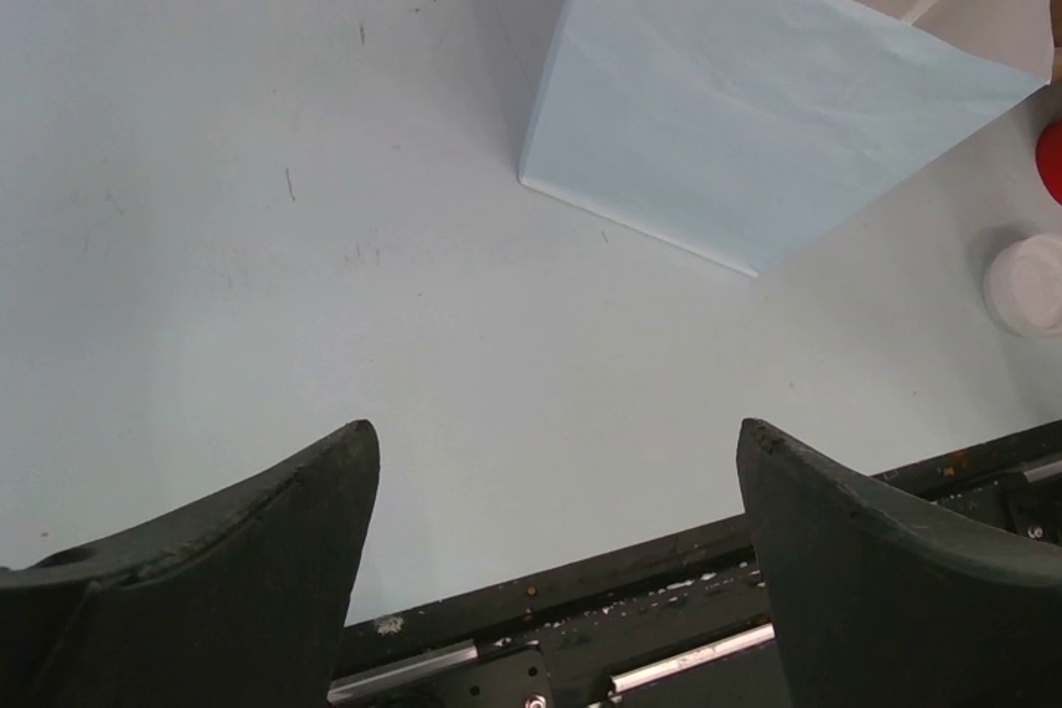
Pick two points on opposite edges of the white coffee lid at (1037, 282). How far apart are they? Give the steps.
Actual size ≈ 8.9 cm
Edge pixels: (1023, 241), (1055, 335)
Size in the image = √((1055 - 1023)² + (335 - 241)²) = 99 px
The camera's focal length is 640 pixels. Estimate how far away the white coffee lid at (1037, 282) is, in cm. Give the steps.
Depth = focal length × actual size / size in the image = 640 × 8.9 / 99 = 57.5 cm
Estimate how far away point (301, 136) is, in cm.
47.3
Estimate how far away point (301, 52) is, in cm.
48.5
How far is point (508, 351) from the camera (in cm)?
47.6
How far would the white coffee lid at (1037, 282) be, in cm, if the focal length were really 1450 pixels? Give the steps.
Depth = focal length × actual size / size in the image = 1450 × 8.9 / 99 = 130.4 cm
